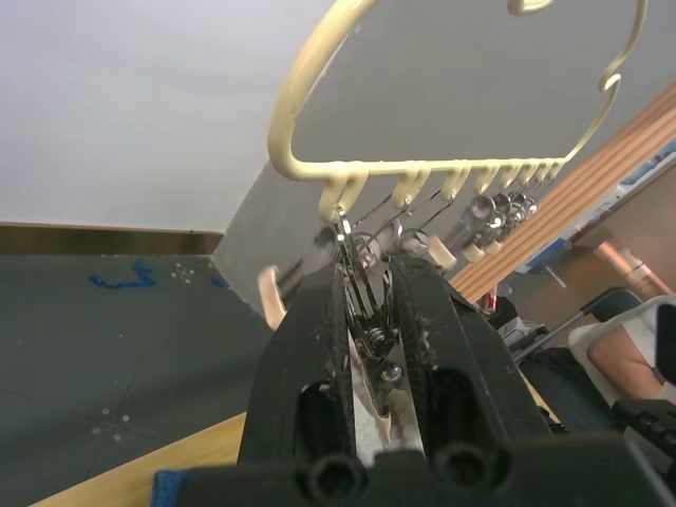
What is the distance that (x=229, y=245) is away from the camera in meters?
1.23

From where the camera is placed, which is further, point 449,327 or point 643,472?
point 449,327

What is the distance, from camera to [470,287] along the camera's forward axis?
61.6 centimetres

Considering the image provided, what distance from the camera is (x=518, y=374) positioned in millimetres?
63

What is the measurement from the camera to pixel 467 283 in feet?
2.02

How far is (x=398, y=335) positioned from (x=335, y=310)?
0.087ft

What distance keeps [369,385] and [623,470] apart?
6.3cm

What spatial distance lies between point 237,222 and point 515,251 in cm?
83.3

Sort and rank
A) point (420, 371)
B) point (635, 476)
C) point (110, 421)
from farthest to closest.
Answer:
point (110, 421) > point (420, 371) > point (635, 476)

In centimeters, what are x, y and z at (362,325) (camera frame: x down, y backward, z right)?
(1.8, -10.4, 0.7)

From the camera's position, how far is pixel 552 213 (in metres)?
0.53

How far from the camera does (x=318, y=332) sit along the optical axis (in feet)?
0.24

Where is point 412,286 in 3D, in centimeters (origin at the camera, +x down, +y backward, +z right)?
(0.7, -8.0, 1.4)

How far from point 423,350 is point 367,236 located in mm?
56

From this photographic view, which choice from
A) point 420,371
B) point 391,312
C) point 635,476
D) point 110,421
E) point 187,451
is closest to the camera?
point 635,476

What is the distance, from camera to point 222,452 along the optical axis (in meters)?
0.30

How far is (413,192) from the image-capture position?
11.8 cm

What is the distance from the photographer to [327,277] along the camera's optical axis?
3.61 inches

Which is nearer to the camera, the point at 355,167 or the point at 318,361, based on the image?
the point at 318,361

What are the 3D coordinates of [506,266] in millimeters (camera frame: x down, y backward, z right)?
(20, -583, 238)

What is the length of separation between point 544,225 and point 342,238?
51.3 cm

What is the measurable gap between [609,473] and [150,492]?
11.41 inches

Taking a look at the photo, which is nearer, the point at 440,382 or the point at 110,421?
the point at 440,382
